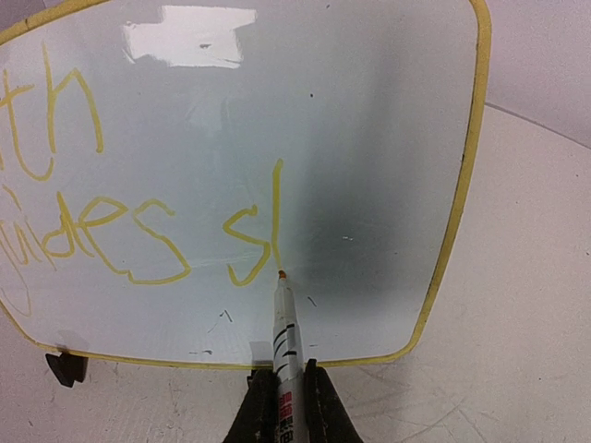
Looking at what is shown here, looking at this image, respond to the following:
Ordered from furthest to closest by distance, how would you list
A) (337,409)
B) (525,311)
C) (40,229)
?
(525,311)
(40,229)
(337,409)

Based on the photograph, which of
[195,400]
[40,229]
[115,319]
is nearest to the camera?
[40,229]

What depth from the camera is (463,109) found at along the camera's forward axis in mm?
109

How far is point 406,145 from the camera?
119 mm

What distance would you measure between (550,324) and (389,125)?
0.26m

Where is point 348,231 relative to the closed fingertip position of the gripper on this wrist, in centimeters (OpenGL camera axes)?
(2.4, 4.7, -4.8)

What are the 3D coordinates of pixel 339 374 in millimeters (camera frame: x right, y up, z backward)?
(36, -108, -207)

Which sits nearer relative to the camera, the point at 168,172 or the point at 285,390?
the point at 285,390

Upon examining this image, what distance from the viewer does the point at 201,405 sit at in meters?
0.20

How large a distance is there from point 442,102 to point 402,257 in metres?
0.08

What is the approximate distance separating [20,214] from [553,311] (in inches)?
16.39

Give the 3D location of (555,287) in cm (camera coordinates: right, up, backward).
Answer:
(25.7, -6.3, -22.9)

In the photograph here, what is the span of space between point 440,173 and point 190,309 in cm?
14.6

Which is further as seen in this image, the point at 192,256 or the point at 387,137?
the point at 192,256

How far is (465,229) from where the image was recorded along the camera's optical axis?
264 mm

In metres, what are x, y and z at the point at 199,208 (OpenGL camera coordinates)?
(-0.039, 0.006, -0.135)

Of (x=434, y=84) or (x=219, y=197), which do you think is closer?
(x=434, y=84)

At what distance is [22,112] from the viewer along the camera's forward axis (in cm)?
10.7

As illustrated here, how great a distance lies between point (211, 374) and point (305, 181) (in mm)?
162

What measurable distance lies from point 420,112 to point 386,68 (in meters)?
0.02

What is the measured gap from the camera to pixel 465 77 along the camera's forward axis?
0.10 m

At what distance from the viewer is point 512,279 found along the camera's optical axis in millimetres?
237

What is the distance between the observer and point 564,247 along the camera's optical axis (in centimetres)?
24.9

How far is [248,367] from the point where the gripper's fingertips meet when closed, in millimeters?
116

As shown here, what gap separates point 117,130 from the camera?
0.12 meters

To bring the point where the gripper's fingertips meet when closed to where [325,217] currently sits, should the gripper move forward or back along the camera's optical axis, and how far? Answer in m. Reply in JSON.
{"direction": "forward", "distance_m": 0.044}

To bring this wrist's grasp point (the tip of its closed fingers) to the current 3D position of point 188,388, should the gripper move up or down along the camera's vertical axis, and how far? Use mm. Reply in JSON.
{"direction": "down", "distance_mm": 69}
